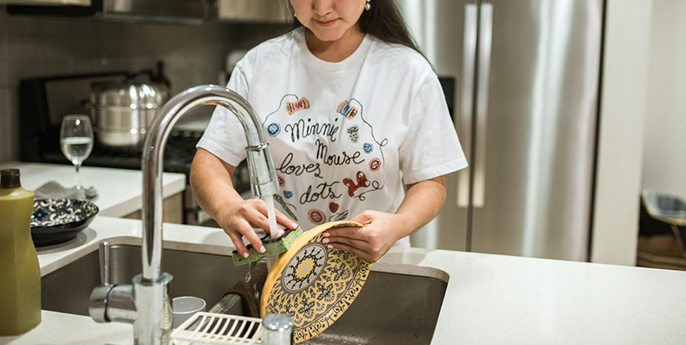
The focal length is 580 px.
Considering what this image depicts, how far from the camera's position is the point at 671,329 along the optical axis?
0.83 meters

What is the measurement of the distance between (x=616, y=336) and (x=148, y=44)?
230 cm

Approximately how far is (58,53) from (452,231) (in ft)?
5.37

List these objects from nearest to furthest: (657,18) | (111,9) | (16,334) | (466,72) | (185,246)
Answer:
(16,334) → (185,246) → (111,9) → (466,72) → (657,18)

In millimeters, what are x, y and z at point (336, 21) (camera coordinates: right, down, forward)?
(-12, -274, 1060)

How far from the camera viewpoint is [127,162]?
195 cm

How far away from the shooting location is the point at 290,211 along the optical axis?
1.25m

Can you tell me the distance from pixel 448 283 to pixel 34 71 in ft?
5.48

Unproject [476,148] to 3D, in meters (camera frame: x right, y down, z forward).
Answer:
(0.53, -0.10, 2.31)

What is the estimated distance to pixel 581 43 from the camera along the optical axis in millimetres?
2191

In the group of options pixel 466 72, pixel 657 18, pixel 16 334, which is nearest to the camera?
pixel 16 334

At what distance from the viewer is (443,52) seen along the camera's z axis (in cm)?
227

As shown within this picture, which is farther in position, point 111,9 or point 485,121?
point 485,121

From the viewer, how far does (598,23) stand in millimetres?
2176

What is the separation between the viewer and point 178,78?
9.28 feet

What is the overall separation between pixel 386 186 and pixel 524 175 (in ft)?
4.10

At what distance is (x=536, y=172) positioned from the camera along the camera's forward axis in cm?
229

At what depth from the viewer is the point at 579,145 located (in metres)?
2.26

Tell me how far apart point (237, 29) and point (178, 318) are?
9.04 feet

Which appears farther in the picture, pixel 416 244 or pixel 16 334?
pixel 416 244

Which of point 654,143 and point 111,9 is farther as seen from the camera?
point 654,143

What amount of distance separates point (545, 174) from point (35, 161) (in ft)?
6.14

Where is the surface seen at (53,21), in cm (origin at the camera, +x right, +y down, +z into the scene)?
(-101, -53, 204)
